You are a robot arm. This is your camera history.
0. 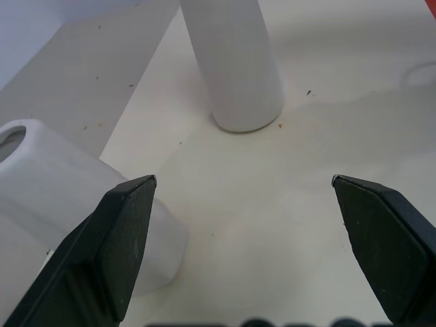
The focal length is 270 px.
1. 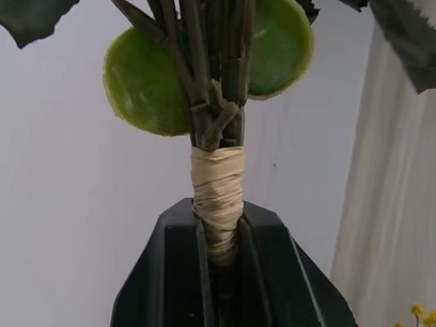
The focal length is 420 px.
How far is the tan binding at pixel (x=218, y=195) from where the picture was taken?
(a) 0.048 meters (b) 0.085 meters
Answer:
(b)
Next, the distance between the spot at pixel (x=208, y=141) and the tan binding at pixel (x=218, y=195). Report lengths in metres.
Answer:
0.011 meters.
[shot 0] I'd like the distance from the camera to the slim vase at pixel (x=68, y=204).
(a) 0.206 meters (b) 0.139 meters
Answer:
(b)
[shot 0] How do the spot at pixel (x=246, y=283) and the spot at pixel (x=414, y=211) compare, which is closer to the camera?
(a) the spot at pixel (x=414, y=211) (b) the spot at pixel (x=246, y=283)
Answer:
(a)
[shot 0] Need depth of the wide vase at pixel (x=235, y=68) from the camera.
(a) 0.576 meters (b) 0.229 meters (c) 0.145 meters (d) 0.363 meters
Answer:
(b)
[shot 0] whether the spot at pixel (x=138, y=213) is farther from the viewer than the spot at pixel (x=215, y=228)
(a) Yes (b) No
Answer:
(b)
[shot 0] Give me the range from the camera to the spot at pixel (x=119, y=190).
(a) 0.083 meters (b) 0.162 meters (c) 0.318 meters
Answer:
(a)
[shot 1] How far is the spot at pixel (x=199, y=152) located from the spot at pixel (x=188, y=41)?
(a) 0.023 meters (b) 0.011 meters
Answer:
(a)
